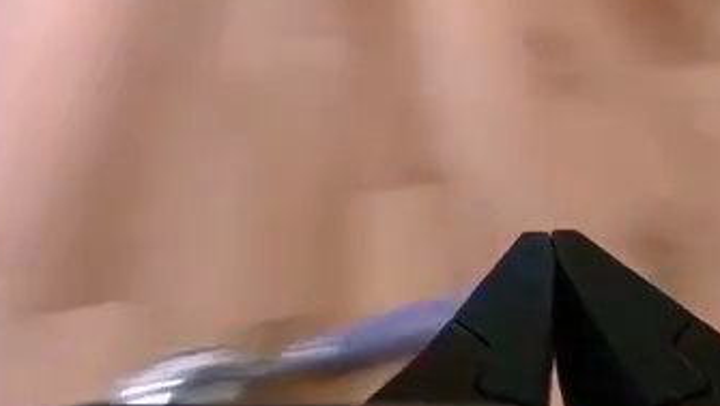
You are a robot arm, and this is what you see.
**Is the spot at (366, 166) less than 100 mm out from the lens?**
No.

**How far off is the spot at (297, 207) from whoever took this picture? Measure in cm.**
29 cm.

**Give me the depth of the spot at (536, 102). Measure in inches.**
12 in.

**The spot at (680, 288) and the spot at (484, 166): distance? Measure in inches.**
4 in.

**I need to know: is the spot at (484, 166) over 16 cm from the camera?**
Yes.

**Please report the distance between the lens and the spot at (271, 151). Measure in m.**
0.31 m.

